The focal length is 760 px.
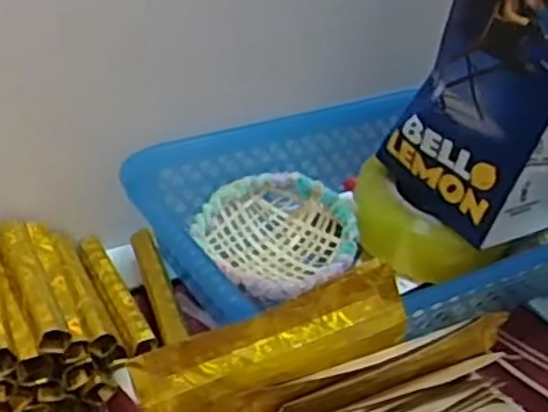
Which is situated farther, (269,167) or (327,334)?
(269,167)

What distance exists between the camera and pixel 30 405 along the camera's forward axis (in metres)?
0.467

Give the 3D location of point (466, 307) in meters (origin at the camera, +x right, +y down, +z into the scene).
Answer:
(0.132, 0.069, 0.518)

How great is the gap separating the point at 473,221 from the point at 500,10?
0.148 metres

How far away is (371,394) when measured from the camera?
0.427 m

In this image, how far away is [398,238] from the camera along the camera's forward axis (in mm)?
597

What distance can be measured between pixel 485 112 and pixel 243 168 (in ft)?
0.655

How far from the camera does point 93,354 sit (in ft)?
1.582

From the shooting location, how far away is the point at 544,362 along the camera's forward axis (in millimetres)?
534

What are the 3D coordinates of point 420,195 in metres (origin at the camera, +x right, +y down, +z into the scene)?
(0.113, -0.008, 0.587)

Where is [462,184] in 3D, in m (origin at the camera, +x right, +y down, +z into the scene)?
(0.136, -0.015, 0.551)

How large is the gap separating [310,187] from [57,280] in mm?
216

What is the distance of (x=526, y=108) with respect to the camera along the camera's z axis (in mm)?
492

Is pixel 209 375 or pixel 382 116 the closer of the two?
pixel 209 375

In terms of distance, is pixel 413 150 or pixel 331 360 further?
pixel 413 150

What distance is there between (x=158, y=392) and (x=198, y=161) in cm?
24.6

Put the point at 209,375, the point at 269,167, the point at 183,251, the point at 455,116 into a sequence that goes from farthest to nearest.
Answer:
the point at 269,167 > the point at 455,116 > the point at 183,251 > the point at 209,375

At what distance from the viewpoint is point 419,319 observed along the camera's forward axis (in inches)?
19.56

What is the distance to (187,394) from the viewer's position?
1.325ft

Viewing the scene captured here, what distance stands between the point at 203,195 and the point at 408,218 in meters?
0.161

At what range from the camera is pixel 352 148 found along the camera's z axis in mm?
678

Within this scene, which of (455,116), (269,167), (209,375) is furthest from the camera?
(269,167)

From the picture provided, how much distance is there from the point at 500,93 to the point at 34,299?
0.324m
